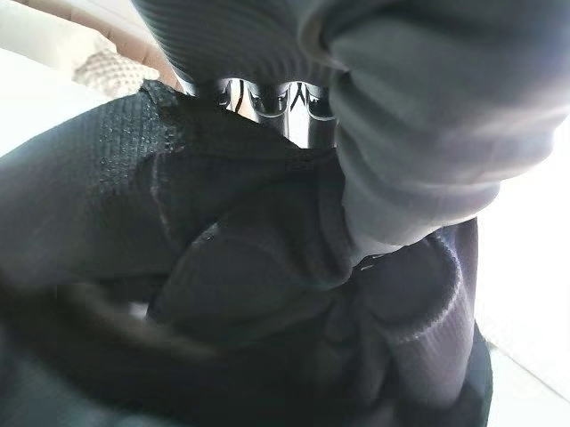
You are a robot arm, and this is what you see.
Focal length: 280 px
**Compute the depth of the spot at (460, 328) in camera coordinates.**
7.4 centimeters

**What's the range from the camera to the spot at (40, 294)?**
9.0 centimeters

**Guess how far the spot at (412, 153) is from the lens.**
4.7 centimeters

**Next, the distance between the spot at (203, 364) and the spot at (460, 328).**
8.0 centimeters

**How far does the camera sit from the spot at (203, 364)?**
9.4 centimeters

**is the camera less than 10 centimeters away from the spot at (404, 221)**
Yes

